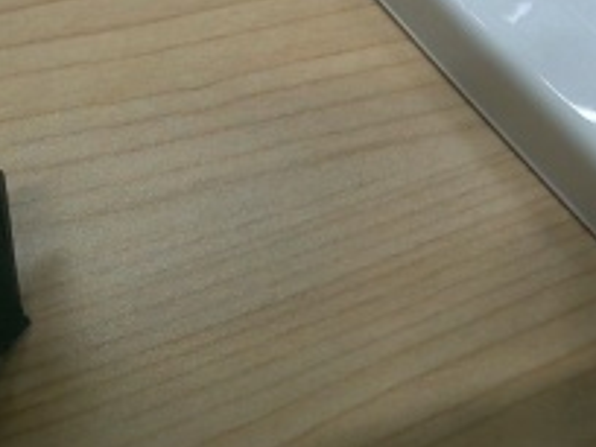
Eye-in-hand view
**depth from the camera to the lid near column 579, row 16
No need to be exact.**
The camera is 11 cm from the lid near column 579, row 16.

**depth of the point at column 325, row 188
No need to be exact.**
The camera is 11 cm from the point at column 325, row 188.

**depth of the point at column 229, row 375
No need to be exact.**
The camera is 10 cm from the point at column 229, row 375.

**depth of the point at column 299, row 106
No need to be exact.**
The camera is 11 cm from the point at column 299, row 106.

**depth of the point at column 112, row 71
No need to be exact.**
The camera is 11 cm from the point at column 112, row 71.

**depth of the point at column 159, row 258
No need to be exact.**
The camera is 10 cm from the point at column 159, row 258.

